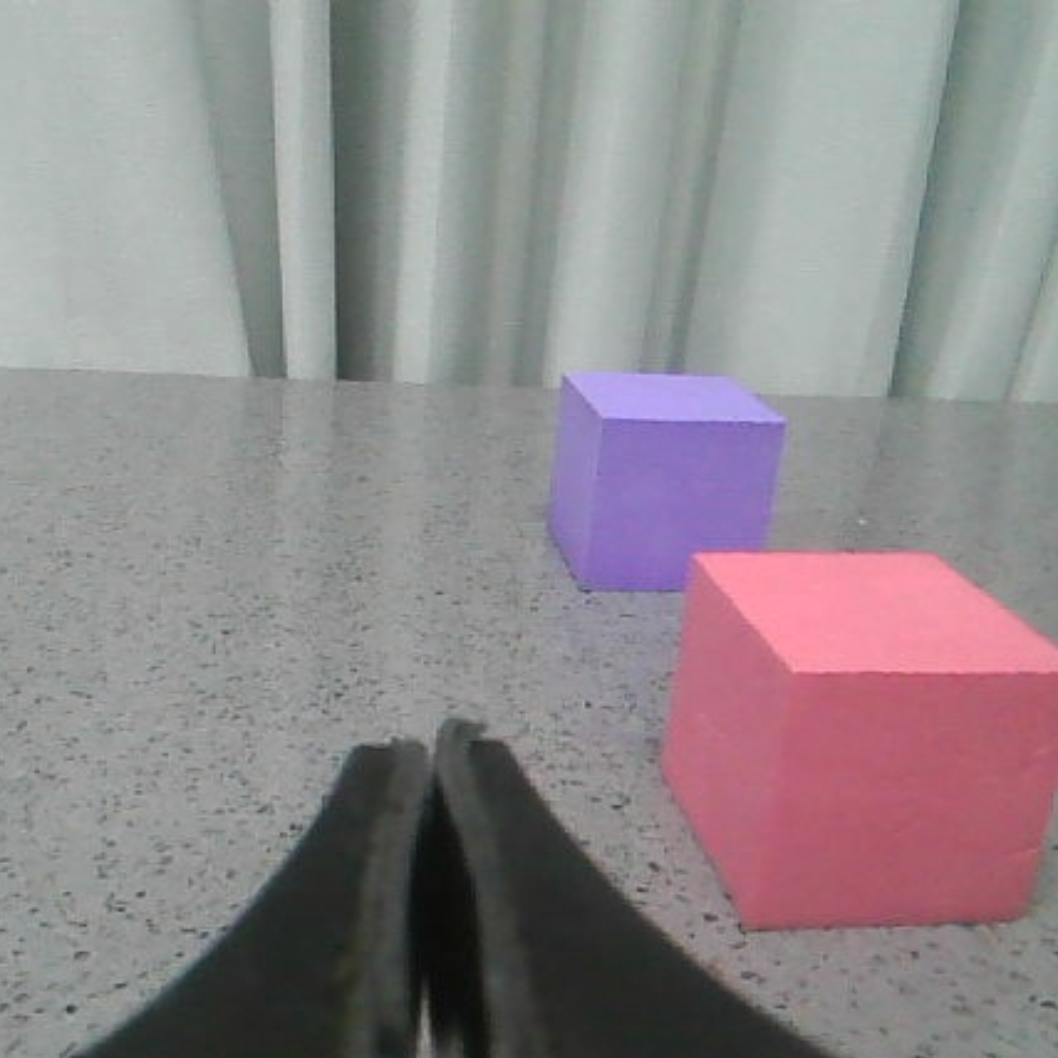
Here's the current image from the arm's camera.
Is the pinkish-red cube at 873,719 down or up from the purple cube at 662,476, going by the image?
down
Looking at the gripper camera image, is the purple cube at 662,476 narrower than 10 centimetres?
yes
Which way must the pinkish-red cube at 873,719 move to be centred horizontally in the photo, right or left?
left
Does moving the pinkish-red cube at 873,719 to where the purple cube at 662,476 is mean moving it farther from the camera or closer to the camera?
farther
